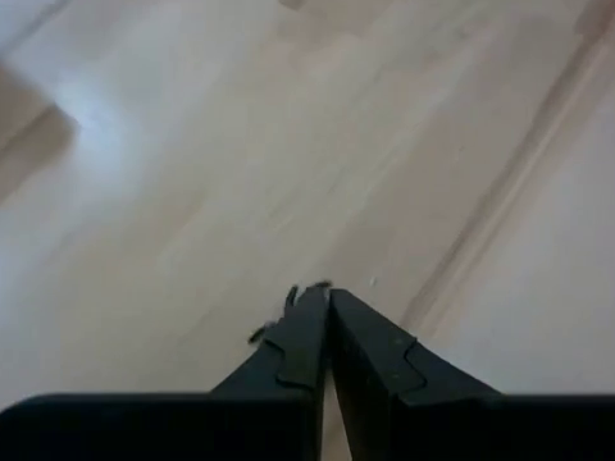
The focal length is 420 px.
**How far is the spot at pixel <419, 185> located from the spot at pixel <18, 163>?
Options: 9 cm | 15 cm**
15 cm

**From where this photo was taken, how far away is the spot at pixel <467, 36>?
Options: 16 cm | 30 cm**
16 cm

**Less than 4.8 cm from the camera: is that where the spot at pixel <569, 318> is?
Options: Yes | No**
No

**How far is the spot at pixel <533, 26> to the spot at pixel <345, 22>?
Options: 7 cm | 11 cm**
7 cm

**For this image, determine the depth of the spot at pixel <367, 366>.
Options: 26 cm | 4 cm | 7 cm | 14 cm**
7 cm

